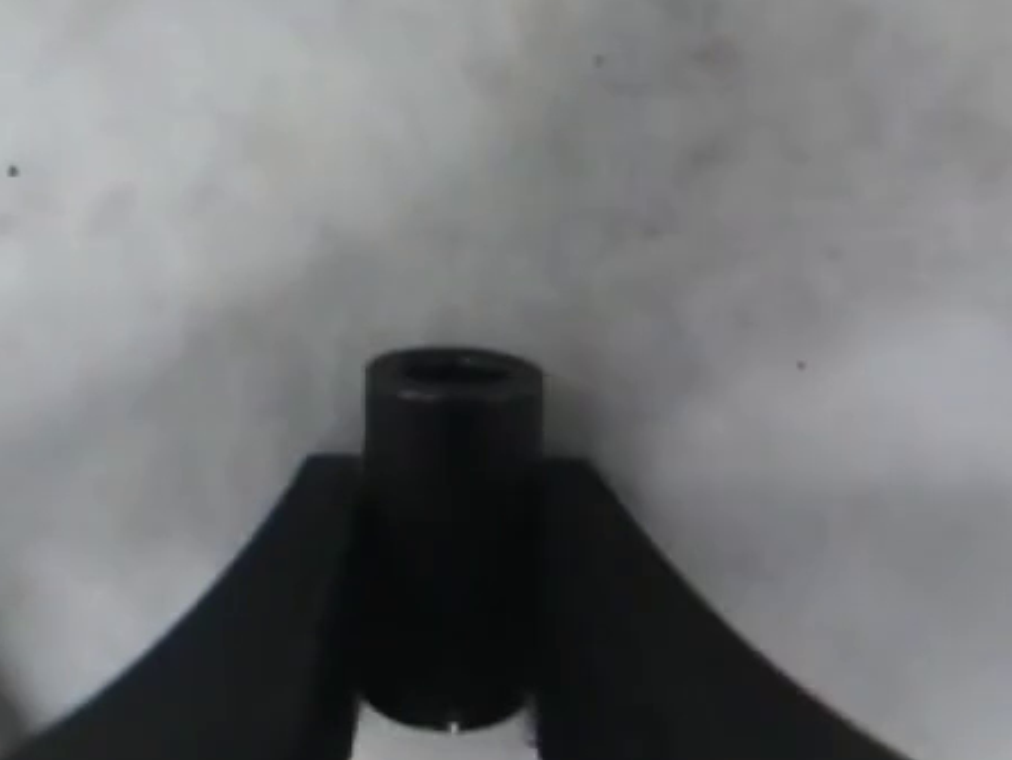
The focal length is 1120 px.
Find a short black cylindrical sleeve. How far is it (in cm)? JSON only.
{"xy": [452, 541], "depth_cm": 10.3}
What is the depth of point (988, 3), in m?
0.118
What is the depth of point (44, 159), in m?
0.119
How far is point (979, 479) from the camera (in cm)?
12.5
